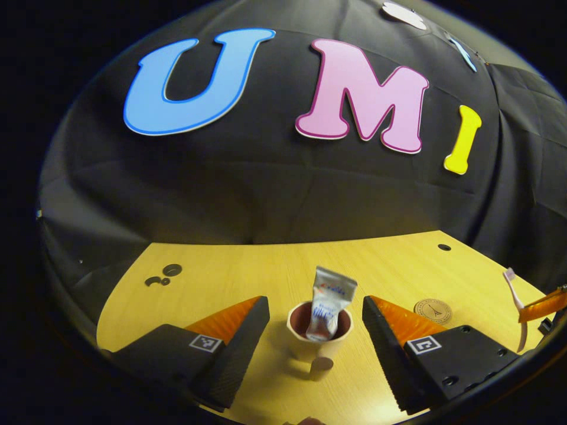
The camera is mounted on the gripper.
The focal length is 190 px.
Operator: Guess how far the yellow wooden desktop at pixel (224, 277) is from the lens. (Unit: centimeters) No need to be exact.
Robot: I'd estimate 36 centimeters.
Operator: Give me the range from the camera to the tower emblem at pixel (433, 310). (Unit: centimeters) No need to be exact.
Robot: Around 23 centimeters.
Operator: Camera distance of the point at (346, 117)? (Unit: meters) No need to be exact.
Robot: 0.34 meters or so.
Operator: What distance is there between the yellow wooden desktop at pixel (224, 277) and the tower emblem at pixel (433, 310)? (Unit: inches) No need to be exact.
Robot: approx 17 inches
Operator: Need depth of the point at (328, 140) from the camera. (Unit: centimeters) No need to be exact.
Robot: I'd say 36 centimeters.
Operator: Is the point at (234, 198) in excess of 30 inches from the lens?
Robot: nope
